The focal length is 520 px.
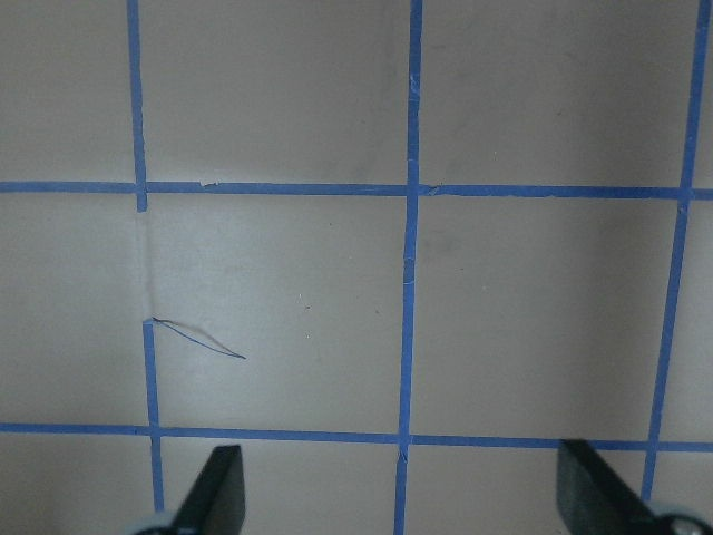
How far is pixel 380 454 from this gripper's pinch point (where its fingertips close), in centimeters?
37.3

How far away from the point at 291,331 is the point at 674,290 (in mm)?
354

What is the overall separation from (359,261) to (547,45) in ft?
0.804

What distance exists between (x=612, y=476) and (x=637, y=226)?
0.398m

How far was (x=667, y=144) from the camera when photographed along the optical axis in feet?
1.469

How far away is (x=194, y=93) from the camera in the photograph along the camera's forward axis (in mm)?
455

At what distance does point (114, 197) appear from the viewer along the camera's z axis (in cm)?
47.4

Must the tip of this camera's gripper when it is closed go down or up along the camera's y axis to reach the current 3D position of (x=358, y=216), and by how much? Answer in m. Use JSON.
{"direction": "up", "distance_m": 0.104}

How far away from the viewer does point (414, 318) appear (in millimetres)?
484

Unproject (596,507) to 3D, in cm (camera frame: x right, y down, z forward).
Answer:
(5.6, 5.6, 12.1)

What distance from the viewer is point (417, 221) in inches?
18.43

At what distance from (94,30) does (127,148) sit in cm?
10.3

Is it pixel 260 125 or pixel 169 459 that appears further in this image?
pixel 169 459

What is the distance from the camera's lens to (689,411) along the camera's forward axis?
1.611ft

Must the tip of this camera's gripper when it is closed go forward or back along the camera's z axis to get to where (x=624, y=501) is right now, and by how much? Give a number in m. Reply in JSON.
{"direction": "back", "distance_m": 0.048}

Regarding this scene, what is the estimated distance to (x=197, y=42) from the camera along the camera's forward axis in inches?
17.60

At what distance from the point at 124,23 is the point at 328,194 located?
8.98 inches

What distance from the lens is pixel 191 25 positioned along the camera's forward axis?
17.51 inches

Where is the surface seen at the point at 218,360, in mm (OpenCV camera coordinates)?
(-135, 90, 499)

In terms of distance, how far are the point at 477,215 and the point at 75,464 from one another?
1.540 feet

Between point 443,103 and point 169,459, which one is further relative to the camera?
point 169,459

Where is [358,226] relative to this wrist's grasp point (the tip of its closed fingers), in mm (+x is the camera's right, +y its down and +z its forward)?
(-12, -95, 311)

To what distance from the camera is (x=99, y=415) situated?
51.4cm

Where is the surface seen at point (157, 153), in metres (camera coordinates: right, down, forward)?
(-0.181, -0.103, 0.465)

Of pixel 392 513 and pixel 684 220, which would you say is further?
pixel 392 513
